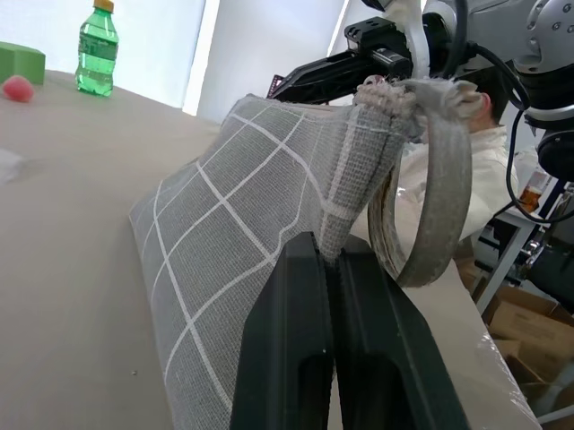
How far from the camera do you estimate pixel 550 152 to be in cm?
32.5

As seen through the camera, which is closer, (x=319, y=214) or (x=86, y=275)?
(x=319, y=214)

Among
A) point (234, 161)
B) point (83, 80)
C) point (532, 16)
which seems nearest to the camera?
point (234, 161)

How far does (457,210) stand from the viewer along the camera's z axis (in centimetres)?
6.7

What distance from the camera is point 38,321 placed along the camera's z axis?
0.148m

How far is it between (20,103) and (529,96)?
1.835 feet

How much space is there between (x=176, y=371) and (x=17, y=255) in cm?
11.8

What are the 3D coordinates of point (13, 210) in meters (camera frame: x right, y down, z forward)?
(-0.170, -0.003, 0.216)

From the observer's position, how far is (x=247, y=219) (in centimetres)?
13.8

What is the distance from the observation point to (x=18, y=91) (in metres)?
0.445

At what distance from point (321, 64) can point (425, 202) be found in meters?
0.205

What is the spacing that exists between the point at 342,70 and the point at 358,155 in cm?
19.0

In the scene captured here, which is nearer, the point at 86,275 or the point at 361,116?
the point at 361,116

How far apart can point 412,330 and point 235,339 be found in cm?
6.2

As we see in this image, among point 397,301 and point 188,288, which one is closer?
point 397,301

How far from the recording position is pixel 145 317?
16.6cm

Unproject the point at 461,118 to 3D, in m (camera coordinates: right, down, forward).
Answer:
(0.033, -0.019, 0.067)

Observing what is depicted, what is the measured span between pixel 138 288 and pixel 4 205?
0.113m

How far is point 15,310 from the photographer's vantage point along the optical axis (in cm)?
14.9

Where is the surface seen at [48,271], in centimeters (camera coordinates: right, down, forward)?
(-12.1, 2.8, 17.6)

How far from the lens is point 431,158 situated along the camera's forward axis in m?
0.067

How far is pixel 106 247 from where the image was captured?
0.208 m

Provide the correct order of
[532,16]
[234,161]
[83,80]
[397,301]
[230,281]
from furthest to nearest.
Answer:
[83,80], [532,16], [234,161], [230,281], [397,301]
